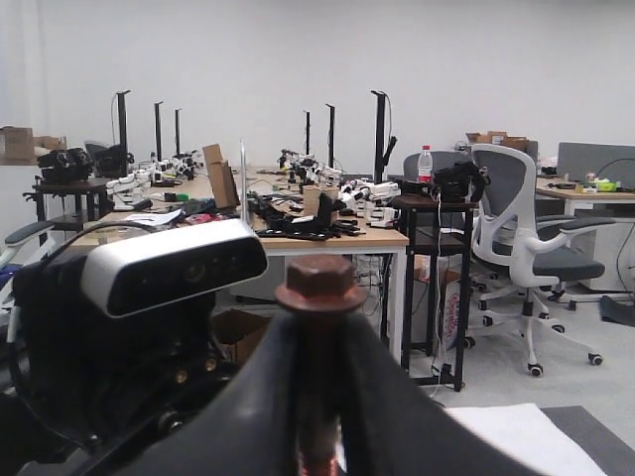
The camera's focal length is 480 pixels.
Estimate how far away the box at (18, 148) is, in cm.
359.4
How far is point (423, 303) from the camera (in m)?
2.444
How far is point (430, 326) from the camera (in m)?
2.434
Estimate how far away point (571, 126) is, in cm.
440.4
